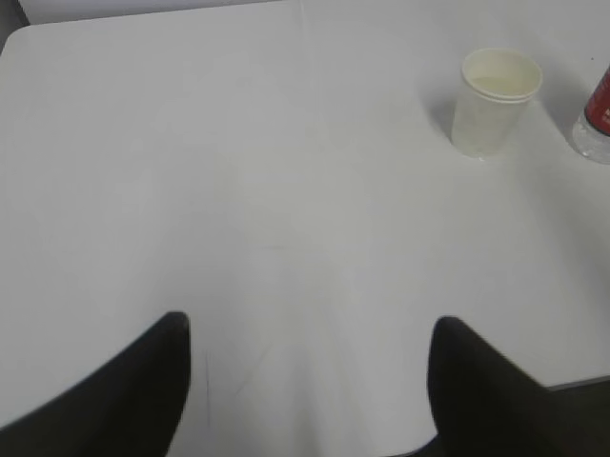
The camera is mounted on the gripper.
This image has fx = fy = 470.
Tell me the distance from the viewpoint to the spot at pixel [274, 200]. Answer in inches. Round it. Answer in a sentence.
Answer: The range from the camera to the spot at pixel [274, 200] is 17 inches.
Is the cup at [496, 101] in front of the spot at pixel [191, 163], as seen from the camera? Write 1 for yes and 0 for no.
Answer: 1
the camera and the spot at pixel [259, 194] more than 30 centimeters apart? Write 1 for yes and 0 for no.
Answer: 1
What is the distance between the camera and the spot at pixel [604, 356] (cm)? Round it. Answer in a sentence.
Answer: Along the camera's viewing axis, the spot at pixel [604, 356] is 33 centimeters out.
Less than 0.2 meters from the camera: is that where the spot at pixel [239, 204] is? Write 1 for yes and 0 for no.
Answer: 0
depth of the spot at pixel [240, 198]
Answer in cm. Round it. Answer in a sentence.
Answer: Relative to the camera, the spot at pixel [240, 198] sits at a depth of 42 centimeters.
